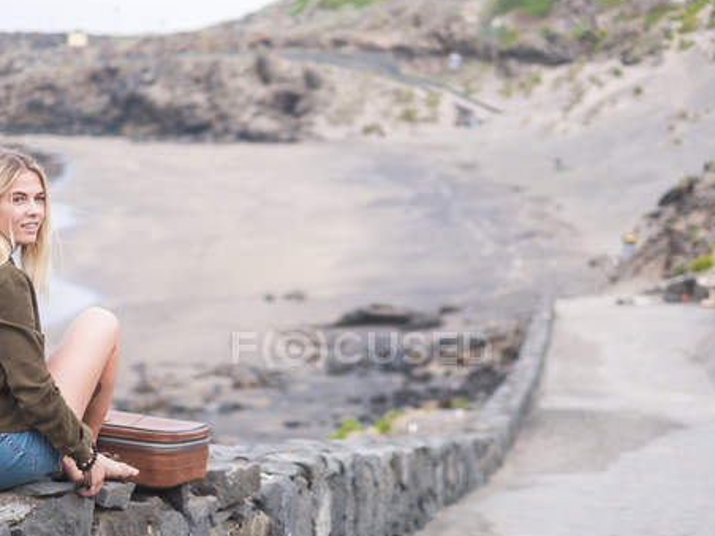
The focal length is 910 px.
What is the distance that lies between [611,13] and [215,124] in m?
25.5

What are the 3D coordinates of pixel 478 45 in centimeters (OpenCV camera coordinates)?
(856, -1579, 6439)

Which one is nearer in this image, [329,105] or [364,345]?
[364,345]

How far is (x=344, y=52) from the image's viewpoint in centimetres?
6433

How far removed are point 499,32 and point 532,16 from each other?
2.89 metres

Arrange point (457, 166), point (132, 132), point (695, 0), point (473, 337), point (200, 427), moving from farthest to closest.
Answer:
point (132, 132) > point (457, 166) > point (695, 0) > point (473, 337) > point (200, 427)

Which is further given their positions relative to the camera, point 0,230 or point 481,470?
point 481,470

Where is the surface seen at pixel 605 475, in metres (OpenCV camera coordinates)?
(2.61, 2.19, 9.65)

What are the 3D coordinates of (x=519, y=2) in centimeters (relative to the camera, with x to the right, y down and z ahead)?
(1203, -1972, 6745)

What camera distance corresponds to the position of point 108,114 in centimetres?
5506

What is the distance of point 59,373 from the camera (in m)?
3.16

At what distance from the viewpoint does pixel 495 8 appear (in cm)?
6784

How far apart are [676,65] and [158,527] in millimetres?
35765

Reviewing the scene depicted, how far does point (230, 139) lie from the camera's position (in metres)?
56.5

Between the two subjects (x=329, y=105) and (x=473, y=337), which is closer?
(x=473, y=337)

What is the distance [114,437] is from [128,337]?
58.9ft

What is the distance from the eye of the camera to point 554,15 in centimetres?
6257

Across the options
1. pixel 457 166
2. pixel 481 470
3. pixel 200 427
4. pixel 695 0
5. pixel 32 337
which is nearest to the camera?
pixel 32 337

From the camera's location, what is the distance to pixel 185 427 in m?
3.53

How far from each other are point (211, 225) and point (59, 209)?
17.7 ft

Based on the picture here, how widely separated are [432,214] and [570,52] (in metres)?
27.5

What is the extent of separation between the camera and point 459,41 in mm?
65083

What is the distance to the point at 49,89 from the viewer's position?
45.4 feet
